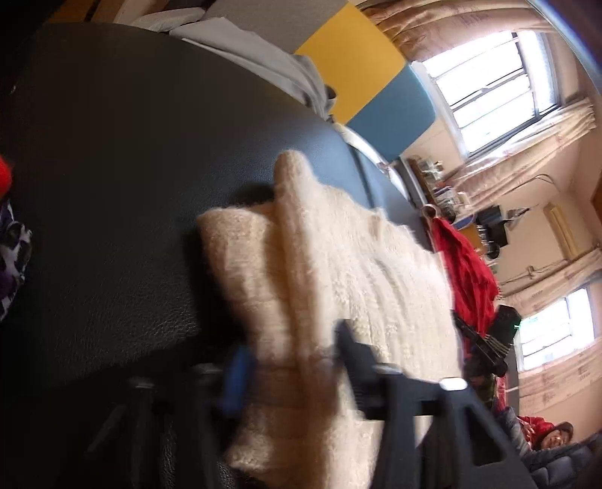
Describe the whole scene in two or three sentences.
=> A folded cream knitted garment lies on a black leather-like surface, with dark gripper fingers blurred in front of it. Behind it are a grey cloth, yellow and blue panels, and a bright red cloth. The view is tilted, and a room with curtained windows and a person in red can be seen on the right.
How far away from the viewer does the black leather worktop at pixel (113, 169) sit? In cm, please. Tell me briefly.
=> Estimated at 9.8cm.
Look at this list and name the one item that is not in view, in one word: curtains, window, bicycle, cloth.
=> Bicycle
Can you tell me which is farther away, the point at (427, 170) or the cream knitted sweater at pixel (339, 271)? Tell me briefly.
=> Looks like the point at (427, 170).
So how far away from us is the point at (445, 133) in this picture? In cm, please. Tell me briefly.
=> It's roughly 119.2cm from the lens.
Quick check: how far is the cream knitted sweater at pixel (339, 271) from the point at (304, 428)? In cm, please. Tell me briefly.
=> 9.5cm or so.
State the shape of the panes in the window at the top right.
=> The panes are rectangular.
